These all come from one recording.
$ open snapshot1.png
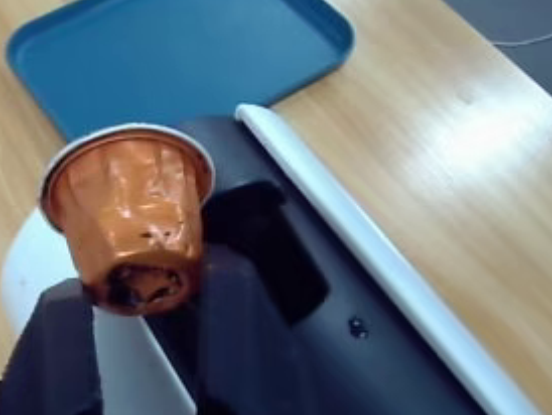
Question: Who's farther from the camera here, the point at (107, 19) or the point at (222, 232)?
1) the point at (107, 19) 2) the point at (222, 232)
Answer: 1)

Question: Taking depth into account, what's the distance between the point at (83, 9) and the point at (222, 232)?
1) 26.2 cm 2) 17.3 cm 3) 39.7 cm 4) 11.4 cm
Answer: 3)

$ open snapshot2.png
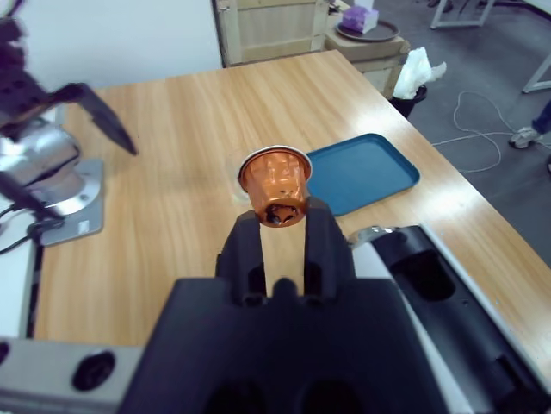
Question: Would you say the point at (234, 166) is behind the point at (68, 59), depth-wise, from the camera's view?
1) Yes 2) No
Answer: 2)

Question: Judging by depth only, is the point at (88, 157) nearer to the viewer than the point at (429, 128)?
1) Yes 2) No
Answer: 1)

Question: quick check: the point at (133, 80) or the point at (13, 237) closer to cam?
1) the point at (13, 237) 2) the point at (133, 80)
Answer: 1)

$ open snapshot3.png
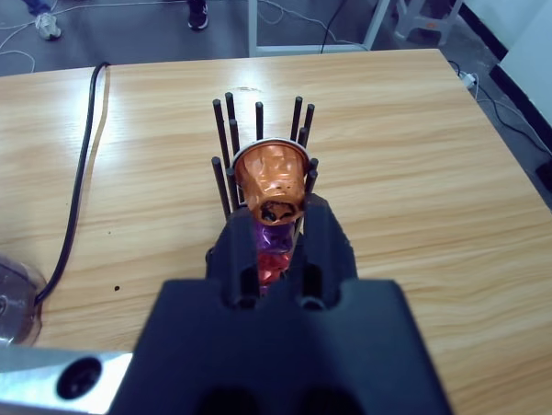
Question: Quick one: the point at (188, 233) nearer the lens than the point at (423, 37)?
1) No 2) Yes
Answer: 2)

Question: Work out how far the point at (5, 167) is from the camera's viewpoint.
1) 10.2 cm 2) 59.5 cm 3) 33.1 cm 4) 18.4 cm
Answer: 3)

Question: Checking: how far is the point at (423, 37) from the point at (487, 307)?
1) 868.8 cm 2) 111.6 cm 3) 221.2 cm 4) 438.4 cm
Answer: 3)

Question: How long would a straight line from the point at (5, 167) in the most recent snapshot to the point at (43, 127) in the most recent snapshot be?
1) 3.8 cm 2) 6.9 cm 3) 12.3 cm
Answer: 2)

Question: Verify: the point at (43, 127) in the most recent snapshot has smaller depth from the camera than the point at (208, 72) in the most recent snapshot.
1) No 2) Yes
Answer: 2)

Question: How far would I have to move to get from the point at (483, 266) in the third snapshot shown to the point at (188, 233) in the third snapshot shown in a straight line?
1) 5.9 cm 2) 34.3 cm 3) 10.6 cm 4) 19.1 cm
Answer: 2)

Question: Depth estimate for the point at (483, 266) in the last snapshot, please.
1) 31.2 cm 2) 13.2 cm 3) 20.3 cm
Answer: 1)

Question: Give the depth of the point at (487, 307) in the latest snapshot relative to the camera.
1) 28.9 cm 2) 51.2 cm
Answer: 1)

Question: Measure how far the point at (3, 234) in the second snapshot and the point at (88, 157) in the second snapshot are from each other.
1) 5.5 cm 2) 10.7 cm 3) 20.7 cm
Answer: 3)

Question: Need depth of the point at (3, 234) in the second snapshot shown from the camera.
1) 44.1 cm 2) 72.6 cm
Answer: 1)

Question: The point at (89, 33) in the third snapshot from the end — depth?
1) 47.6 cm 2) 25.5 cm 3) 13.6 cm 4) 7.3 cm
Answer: 1)

